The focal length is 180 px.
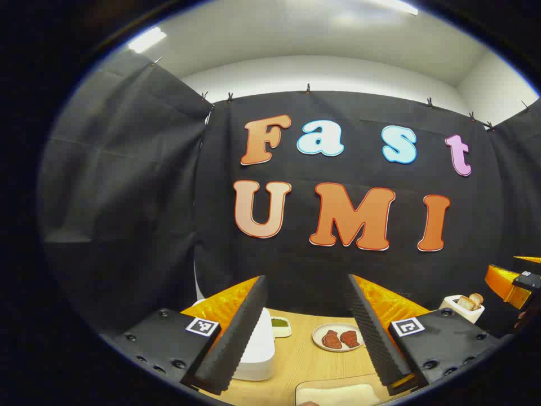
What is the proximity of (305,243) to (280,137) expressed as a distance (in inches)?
24.57

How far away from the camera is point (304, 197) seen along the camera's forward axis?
795 millimetres

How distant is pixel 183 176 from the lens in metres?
0.96

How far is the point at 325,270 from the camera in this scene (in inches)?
27.69

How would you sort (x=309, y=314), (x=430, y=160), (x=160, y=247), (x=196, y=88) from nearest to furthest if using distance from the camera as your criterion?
(x=430, y=160) < (x=309, y=314) < (x=160, y=247) < (x=196, y=88)

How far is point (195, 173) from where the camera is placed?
1055mm

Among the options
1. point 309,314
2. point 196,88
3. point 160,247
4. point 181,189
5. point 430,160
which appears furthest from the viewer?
point 196,88

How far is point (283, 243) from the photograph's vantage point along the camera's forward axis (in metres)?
0.81

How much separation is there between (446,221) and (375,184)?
392 mm

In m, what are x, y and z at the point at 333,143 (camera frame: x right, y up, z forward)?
(0.288, 0.324, 0.771)

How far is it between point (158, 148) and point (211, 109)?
0.59 metres

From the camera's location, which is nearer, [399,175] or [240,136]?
[399,175]

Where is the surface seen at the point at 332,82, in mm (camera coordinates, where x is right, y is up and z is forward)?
(339, 872, 847)

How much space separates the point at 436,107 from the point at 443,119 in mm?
101

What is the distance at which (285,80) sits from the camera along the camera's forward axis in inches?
38.86

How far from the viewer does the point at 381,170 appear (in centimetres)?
65.8

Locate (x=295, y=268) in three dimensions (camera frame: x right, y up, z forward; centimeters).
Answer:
(10.4, -33.8, 76.3)

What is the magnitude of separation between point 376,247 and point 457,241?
1.340 ft

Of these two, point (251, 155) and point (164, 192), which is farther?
point (251, 155)

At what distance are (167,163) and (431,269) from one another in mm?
1401

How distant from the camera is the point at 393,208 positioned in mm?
617

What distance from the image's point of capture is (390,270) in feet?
1.91
